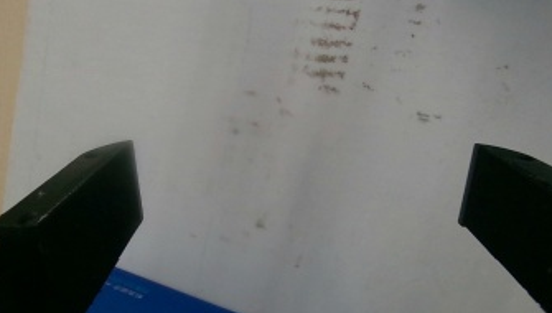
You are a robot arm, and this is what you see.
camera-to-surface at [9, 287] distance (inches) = 2.5
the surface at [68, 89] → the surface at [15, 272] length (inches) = 11.2
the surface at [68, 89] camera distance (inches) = 11.8
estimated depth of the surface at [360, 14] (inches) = 9.8
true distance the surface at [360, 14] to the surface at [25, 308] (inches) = 9.8
